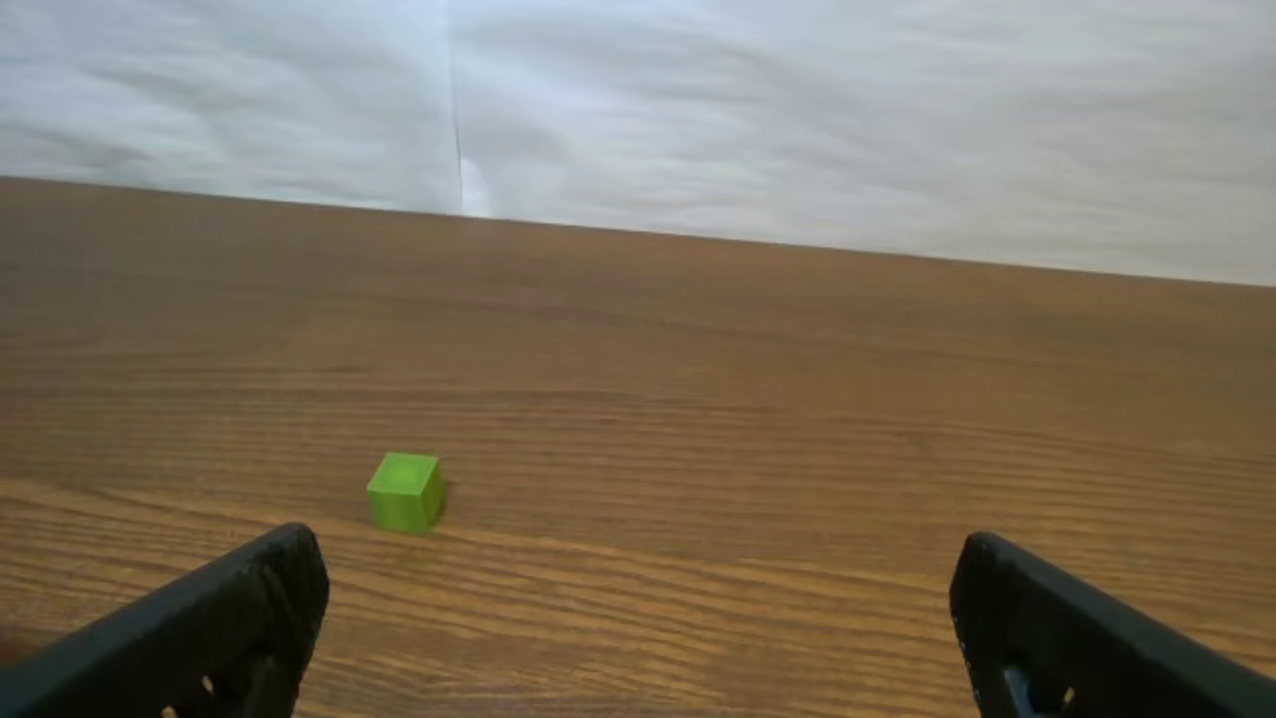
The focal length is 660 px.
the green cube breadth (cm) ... 3.5
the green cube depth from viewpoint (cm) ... 31.0
